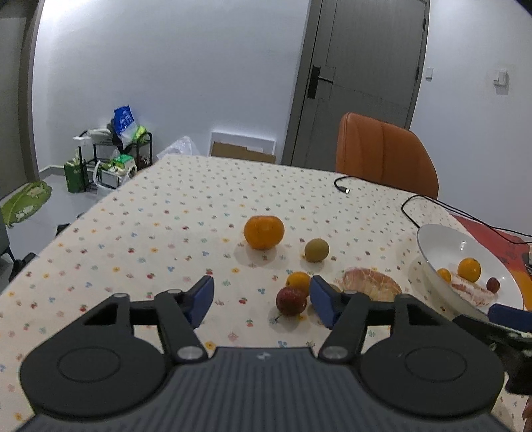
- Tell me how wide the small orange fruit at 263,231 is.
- 4.4 centimeters
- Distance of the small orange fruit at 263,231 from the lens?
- 26.0 centimeters
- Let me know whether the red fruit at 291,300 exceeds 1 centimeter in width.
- yes
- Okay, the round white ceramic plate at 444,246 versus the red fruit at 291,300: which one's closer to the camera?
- the red fruit
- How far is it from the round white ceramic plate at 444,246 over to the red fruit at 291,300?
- 28.8 centimeters
